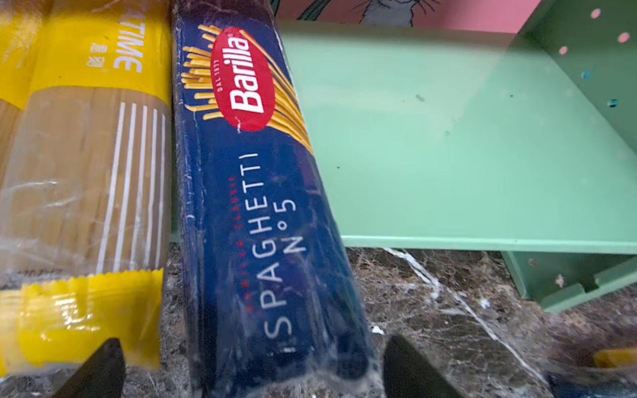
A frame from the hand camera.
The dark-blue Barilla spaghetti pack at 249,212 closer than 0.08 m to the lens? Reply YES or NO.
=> NO
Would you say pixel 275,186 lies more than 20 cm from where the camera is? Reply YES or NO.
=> NO
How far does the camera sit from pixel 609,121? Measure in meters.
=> 0.280 m
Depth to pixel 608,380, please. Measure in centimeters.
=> 28.9 cm
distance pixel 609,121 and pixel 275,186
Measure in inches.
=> 10.5 in
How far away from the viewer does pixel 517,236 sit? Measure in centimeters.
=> 20.7 cm
